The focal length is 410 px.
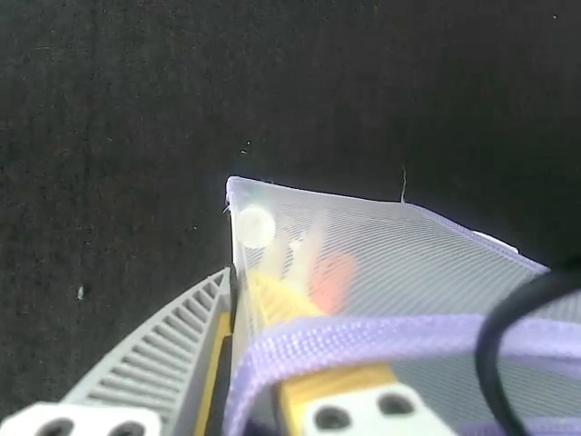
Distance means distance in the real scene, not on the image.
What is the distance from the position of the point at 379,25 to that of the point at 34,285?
0.27 meters

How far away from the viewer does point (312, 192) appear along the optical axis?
0.882 ft

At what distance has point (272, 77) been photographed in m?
0.26

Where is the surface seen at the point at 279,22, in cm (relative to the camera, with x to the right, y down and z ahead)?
(0.0, -11.9, 25.9)

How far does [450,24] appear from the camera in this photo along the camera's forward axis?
266mm

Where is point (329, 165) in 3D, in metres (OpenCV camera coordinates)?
(0.032, -0.031, 0.268)

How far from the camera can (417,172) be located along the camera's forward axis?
27.3cm

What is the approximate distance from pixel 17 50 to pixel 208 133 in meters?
0.12

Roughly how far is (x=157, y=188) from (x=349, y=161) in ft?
0.41

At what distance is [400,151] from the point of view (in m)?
0.27

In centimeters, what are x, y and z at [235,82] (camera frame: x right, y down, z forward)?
(-2.7, -8.2, 26.0)

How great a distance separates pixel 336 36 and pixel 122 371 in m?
0.24

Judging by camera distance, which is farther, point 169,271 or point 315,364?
point 169,271

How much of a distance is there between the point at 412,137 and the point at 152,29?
0.579 feet

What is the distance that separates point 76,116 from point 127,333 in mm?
140

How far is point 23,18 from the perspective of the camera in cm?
24.9

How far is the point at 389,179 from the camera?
0.892 ft

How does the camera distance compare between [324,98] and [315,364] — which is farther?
[324,98]

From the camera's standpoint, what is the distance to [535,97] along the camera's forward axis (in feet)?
0.90

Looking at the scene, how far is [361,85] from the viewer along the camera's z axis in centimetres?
26.5
